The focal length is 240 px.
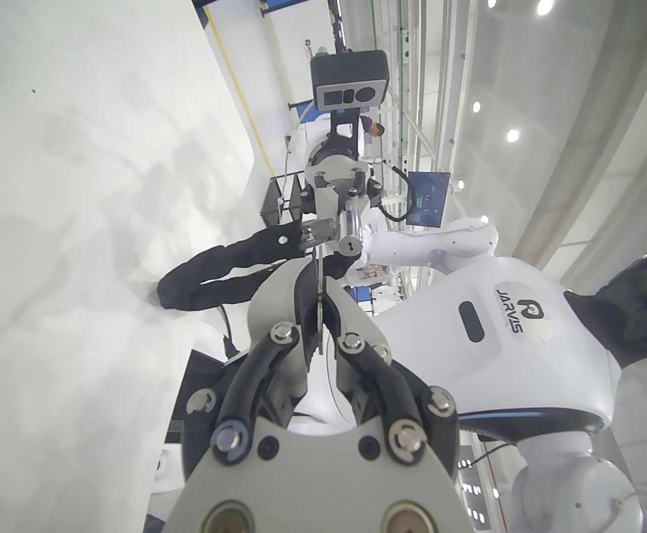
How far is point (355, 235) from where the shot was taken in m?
0.168

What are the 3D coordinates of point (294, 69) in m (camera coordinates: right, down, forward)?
(-0.376, -3.069, 3.428)

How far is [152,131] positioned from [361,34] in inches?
229.08

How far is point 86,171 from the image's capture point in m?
0.214

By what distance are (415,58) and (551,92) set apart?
8.261 feet

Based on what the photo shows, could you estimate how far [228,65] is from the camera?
85.04 inches

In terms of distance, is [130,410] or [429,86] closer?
[130,410]

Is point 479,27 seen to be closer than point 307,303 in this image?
No

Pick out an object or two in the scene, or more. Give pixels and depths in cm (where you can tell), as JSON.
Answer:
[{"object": "key", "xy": [320, 268]}, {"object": "keyhole", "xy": [350, 246], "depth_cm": 18.2}]

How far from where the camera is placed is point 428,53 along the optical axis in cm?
413.8

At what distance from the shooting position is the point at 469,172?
454.9cm

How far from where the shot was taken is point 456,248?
1.714 ft

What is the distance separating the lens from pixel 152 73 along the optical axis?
30.9cm

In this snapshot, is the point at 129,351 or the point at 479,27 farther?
the point at 479,27

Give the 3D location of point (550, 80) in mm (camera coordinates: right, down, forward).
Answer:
(3042, -2610, 2816)

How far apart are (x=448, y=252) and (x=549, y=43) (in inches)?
175.79

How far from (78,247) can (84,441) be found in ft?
0.539

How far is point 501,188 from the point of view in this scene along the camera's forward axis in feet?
13.310
